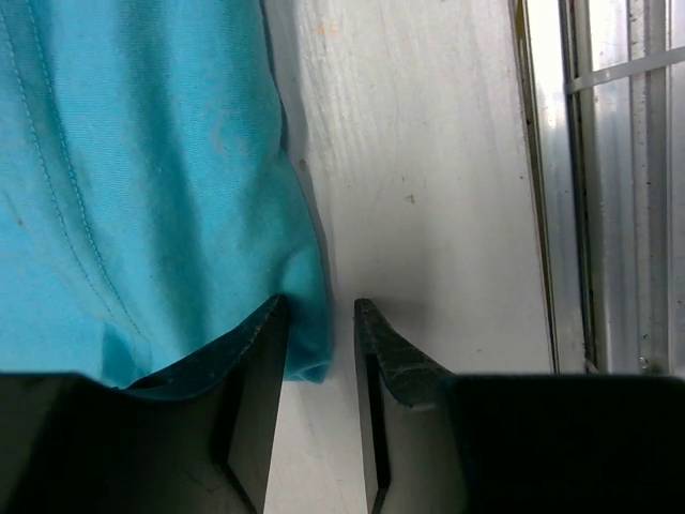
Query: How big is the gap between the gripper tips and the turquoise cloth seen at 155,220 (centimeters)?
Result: 6.1 cm
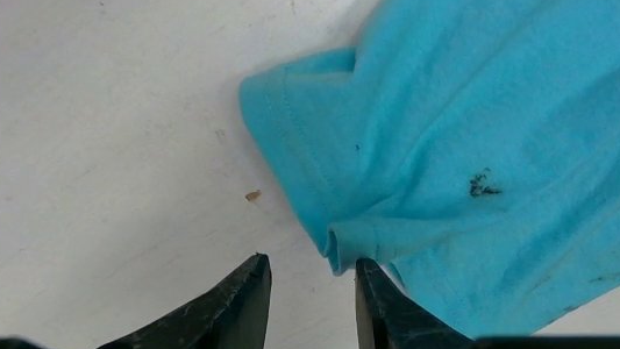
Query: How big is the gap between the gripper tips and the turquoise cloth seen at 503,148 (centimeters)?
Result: 8.9 cm
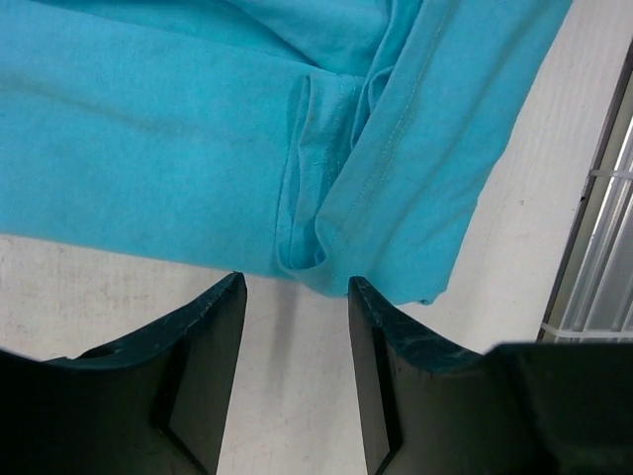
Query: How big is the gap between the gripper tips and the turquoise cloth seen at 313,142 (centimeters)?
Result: 6.4 cm
